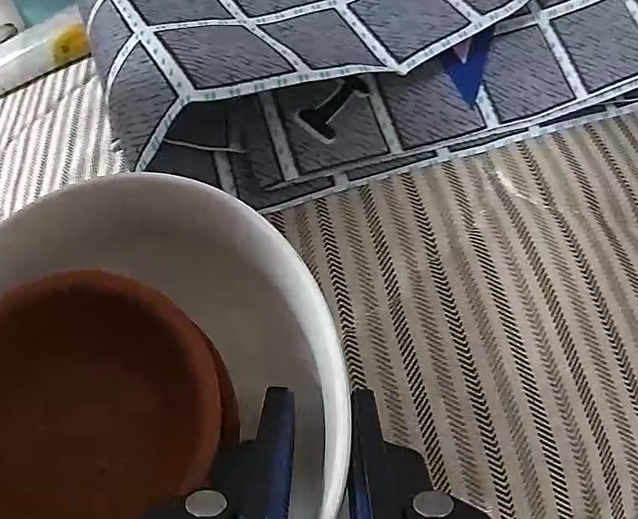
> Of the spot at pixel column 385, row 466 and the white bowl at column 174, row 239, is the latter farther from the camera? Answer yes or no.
Yes
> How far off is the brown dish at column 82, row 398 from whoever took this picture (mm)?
It's about 119 millimetres away.
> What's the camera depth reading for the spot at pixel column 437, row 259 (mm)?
Estimated at 164 millimetres.
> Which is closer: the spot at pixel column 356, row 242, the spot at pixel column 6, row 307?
The spot at pixel column 6, row 307 is closer to the camera.
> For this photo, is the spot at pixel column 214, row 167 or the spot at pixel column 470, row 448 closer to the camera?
The spot at pixel column 470, row 448 is closest.
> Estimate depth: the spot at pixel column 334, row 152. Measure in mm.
Somewhere near 179 millimetres.
